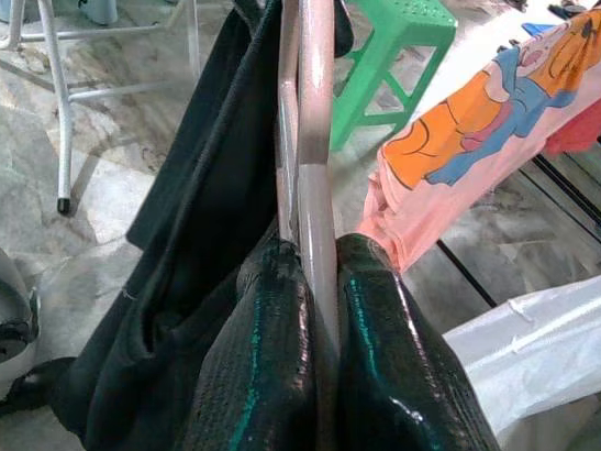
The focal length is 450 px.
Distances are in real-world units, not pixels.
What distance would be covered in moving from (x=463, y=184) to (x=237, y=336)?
752mm

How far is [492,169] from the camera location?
0.741 metres

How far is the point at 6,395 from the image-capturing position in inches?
26.25

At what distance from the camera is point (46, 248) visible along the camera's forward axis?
0.892 metres

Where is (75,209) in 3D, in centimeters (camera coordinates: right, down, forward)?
(-50.0, -3.5, 96.2)

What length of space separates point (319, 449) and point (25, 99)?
4.230ft

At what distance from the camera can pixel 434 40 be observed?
1242 mm

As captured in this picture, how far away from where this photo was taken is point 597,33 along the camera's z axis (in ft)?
1.897

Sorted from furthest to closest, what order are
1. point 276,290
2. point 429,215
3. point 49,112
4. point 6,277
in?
point 49,112 > point 429,215 > point 6,277 > point 276,290

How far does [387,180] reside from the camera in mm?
700

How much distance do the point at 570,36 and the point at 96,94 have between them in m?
0.957

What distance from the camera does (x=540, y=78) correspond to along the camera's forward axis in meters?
0.616

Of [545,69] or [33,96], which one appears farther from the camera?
[33,96]

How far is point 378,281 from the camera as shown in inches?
2.78

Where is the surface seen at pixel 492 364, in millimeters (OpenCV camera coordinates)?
(274, 199, 647)

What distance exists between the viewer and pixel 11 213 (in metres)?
0.908

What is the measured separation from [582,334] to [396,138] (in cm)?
34.8

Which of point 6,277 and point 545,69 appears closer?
point 6,277

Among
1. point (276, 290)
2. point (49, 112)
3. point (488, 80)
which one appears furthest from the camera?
point (49, 112)

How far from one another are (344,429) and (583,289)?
0.607m

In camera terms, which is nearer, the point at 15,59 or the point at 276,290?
the point at 276,290

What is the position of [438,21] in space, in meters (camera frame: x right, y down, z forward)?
(0.371, -0.548, 1.207)

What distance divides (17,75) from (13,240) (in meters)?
0.513
